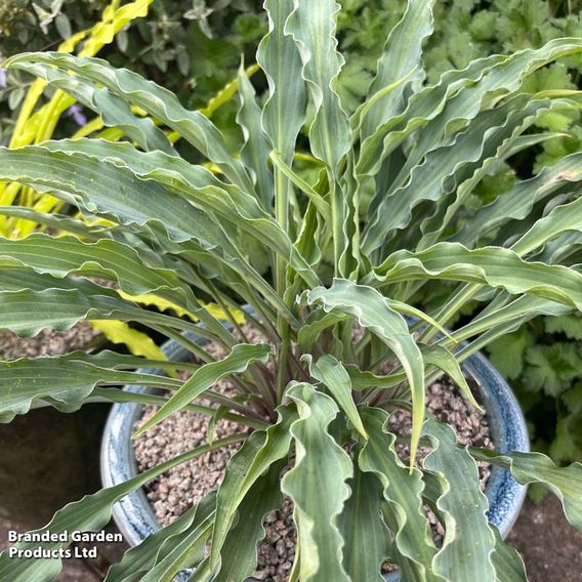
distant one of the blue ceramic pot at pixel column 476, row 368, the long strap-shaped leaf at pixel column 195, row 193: The blue ceramic pot.
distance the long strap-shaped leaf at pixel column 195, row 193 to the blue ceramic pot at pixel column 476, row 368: 292 mm.
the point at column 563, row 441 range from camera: 880 mm.
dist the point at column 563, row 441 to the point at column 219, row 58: 474 mm.
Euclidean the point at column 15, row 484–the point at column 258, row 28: 466 mm.
